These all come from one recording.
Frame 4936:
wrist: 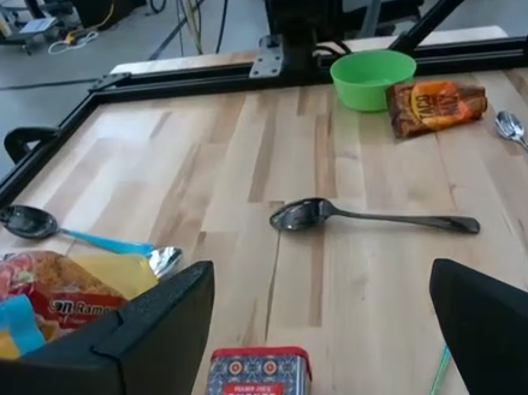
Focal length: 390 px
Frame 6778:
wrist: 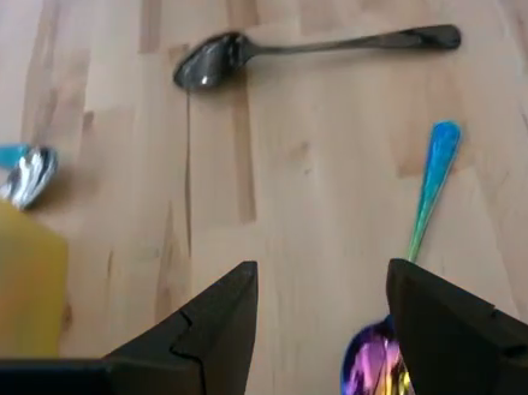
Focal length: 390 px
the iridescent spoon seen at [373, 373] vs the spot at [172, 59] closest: The iridescent spoon seen at [373, 373].
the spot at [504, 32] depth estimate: 0.244 m.
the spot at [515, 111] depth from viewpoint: 0.223 m.
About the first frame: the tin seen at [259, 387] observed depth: 0.232 m.
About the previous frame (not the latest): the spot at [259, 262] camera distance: 0.369 m.
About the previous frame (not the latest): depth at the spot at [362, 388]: 0.263 m.
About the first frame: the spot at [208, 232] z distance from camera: 0.414 m.
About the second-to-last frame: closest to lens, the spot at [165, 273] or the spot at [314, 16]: The spot at [165, 273].
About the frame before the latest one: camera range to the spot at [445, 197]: 0.391 m.
